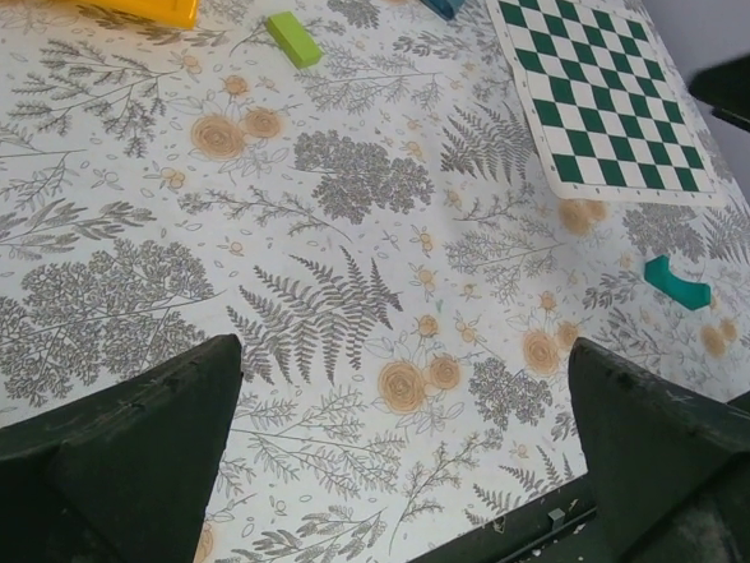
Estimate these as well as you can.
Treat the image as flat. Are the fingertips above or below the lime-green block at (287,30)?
The fingertips appear below the lime-green block at (287,30) in the image.
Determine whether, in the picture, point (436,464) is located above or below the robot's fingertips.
Point (436,464) appears below the robot's fingertips in the picture.
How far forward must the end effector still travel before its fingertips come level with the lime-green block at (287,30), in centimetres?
About 39.6 cm along the axis.
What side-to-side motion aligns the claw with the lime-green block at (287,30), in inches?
About 4.1 in to the left.
